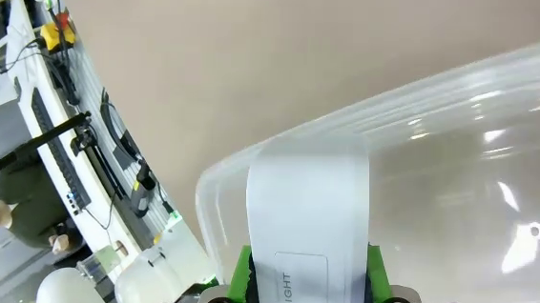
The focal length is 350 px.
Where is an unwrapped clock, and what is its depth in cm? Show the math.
Location: (305, 246)
Edge pixels: (253, 260), (366, 260)
Size in pixels = 366 − 253 = 113 px
Real size ≈ 4.3 cm
Distance = focal length × real size ÷ size in pixels = 350 × 4.3 ÷ 113 = 13.3 cm
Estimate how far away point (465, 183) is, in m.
0.23
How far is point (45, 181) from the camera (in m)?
1.46
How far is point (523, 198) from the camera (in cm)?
21.1
